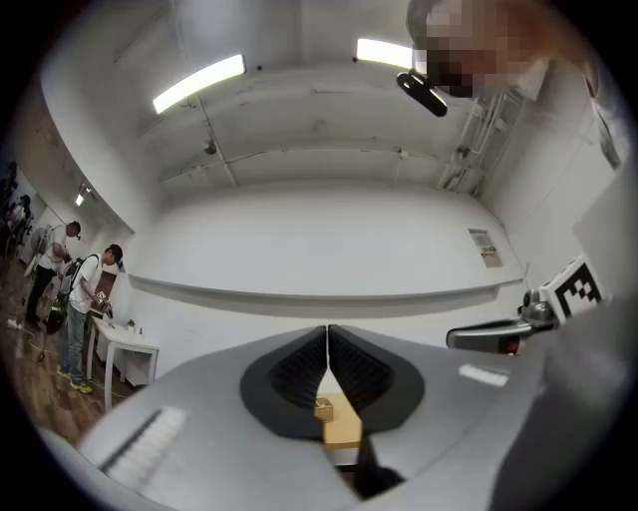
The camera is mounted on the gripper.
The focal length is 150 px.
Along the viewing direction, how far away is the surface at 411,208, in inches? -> 63.1 inches
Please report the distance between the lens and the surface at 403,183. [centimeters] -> 191.4 centimeters
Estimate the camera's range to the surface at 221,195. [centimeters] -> 190.7 centimeters
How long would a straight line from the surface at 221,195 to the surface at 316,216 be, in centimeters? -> 155.3 centimeters
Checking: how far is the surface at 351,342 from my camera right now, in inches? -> 3.2 inches
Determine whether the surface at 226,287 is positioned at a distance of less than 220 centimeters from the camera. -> Yes
